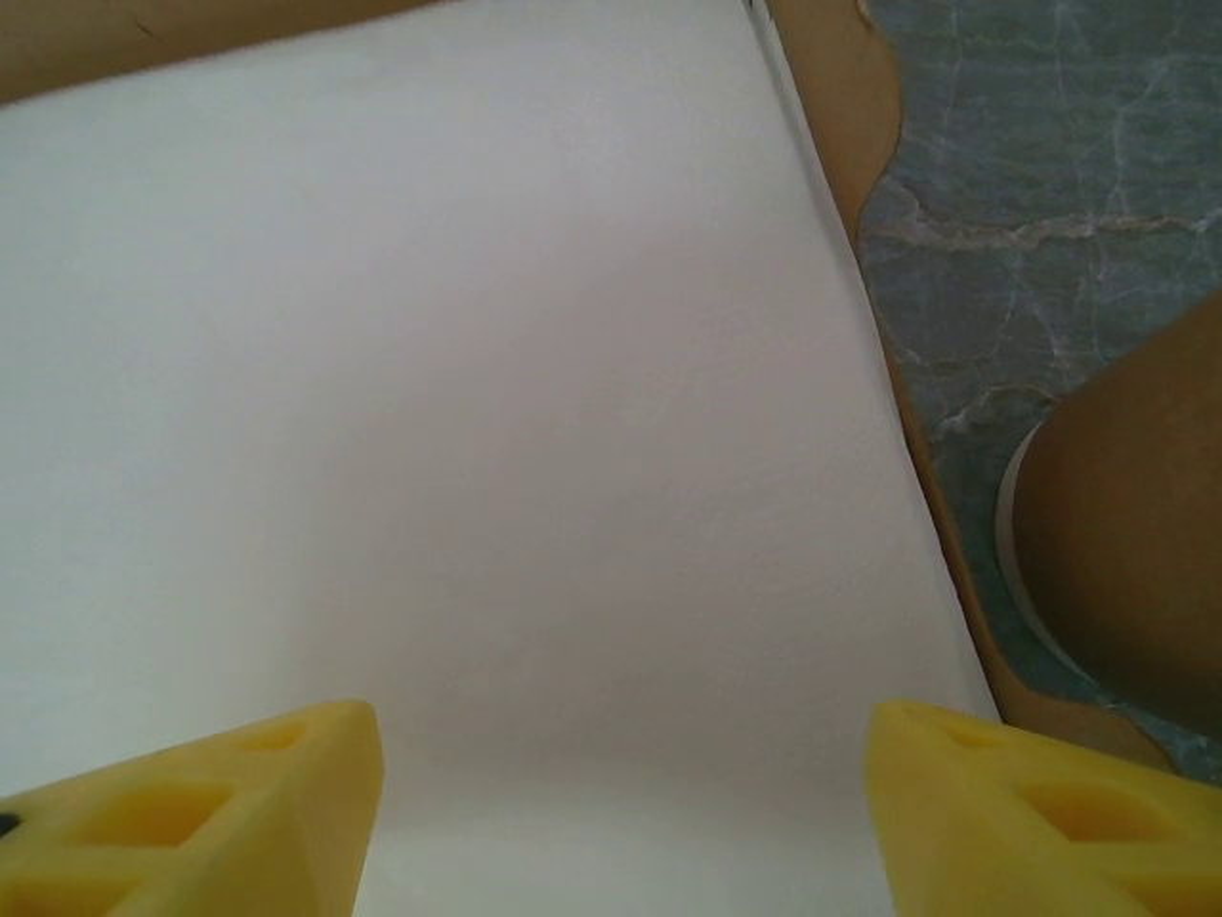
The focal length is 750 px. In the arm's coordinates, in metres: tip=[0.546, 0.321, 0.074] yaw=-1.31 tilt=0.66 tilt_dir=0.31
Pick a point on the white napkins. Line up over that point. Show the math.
White napkins: at (476, 383)
Where the gripper would land: (626, 712)
Error right in the image ≈ -0.024 m
Error up in the image ≈ 0.051 m
Image right, in the arm's axes = (cos(yaw), sin(yaw)) = (cos(-1.31), sin(-1.31)) = (0.258, -0.966)
Image up, in the arm's axes = (-sin(yaw), cos(yaw)) = (0.966, 0.258)
Move = error right × image right + error up × image up = -0.024 × (0.258, -0.966) + 0.051 × (0.966, 0.258) = (0.043, 0.036) m
New position = tip + move = (0.546, 0.321) + (0.043, 0.036) = (0.589, 0.357) m
Distance to move = √(0.043² + 0.036²) = 0.056 m
Lined up before moving (within 0.02 m)? 0.056 ≥ 0.02, so no
